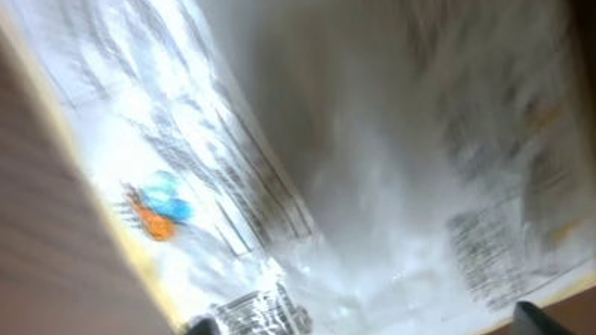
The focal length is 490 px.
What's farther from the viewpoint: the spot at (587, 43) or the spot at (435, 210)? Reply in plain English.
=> For the spot at (587, 43) versus the spot at (435, 210), the deeper object is the spot at (435, 210).
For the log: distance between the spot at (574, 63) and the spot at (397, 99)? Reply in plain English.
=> The real-world distance between the spot at (574, 63) and the spot at (397, 99) is approximately 2.0 in.
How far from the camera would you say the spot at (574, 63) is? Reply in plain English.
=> In camera coordinates, the spot at (574, 63) has a depth of 5.0 in.
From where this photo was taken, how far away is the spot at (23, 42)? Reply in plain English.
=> The spot at (23, 42) sits 5.4 in from the camera.
